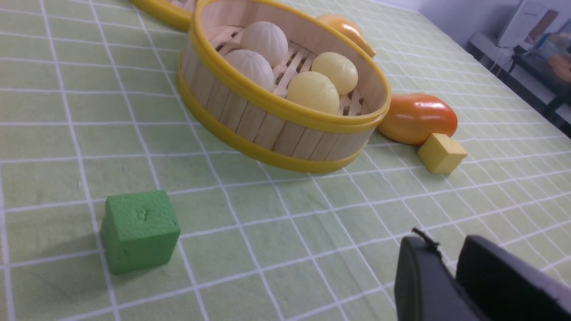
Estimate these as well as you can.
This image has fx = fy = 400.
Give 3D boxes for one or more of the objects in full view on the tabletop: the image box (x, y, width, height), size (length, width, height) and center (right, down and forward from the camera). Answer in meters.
1. green block: [101, 191, 80, 83], [0.036, 0.035, 0.034], [-0.090, 0.045, 0.245] m

